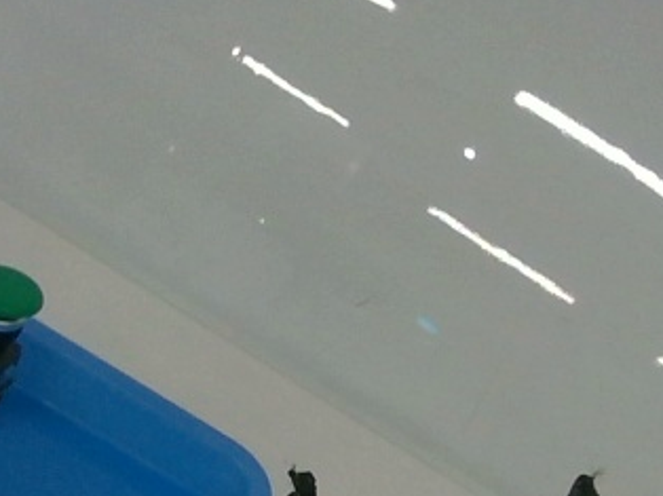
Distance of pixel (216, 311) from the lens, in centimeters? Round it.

Close to 65 cm.

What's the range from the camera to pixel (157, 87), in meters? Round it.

Roughly 0.63 m from the viewpoint.

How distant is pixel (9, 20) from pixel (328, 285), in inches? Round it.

The distance is about 12 in.

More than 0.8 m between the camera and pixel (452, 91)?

No.

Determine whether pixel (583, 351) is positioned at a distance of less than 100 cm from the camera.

Yes.

